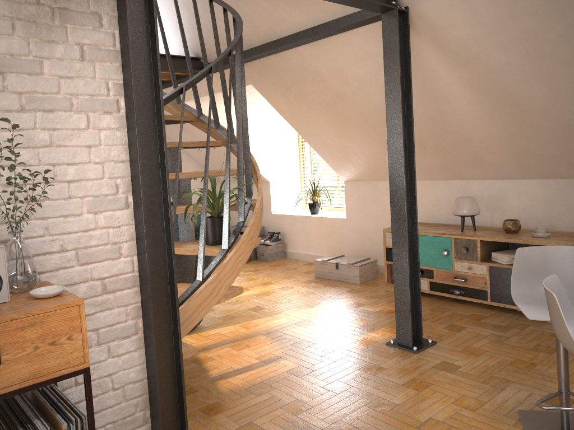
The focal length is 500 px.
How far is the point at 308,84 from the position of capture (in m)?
4.73

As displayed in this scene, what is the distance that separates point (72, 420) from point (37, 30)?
1.46 metres

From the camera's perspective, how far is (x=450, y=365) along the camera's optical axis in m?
3.19

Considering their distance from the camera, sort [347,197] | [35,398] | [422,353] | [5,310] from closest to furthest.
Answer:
[5,310]
[35,398]
[422,353]
[347,197]

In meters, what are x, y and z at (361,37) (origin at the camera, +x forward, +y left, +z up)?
(3.87, -0.58, 1.22)

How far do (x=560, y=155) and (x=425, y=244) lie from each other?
53.5 inches

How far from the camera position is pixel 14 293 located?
1774 mm

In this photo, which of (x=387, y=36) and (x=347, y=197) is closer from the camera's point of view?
(x=387, y=36)

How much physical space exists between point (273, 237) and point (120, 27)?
16.4ft

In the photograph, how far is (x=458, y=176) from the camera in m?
4.91

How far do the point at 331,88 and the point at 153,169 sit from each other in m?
2.71

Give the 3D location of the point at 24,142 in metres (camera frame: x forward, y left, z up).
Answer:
(1.94, 1.02, 0.20)

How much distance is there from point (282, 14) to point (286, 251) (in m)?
3.78

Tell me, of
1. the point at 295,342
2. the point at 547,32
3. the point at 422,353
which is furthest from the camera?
the point at 295,342

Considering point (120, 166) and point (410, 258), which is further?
point (410, 258)

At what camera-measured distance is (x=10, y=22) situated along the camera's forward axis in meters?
1.90

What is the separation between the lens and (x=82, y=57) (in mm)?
2080

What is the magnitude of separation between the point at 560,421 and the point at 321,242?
4199 mm

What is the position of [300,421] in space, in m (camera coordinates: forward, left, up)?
(2.62, -0.07, -1.20)

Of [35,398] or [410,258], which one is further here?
[410,258]

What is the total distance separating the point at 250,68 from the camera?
4927 mm

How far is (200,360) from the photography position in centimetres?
352

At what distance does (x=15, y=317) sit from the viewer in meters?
1.52
